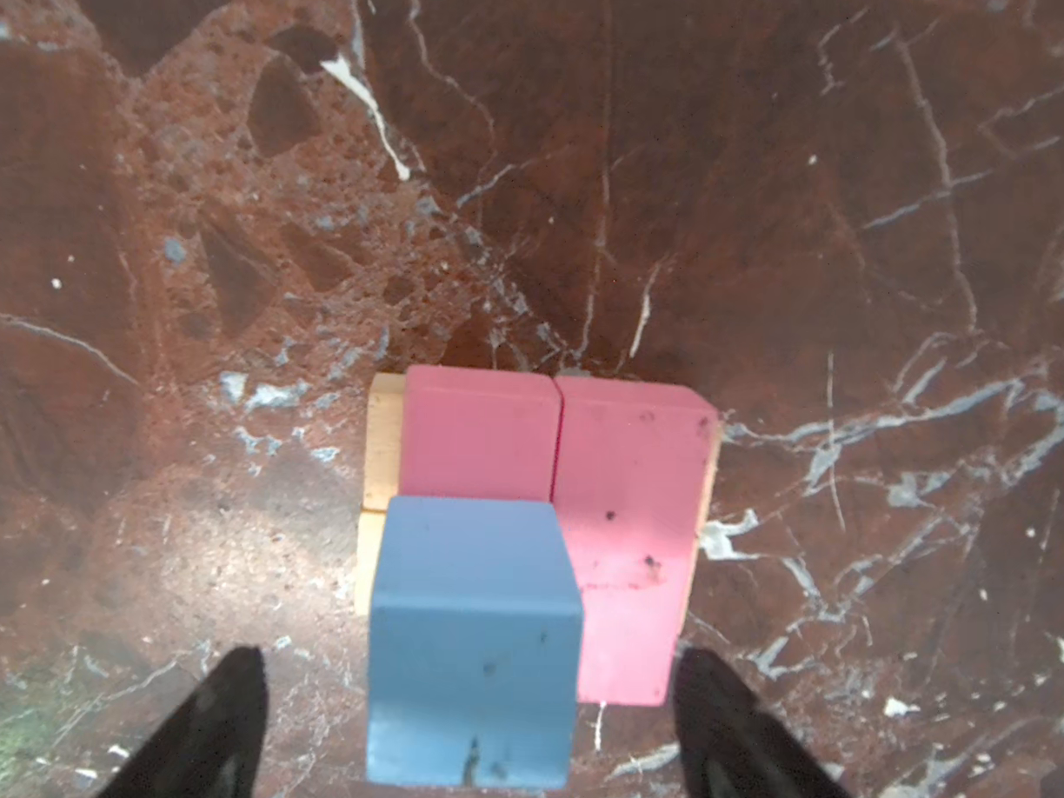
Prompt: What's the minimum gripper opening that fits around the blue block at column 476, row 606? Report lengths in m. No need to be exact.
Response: 0.03 m

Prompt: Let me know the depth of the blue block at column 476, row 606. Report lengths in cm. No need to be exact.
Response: 8 cm

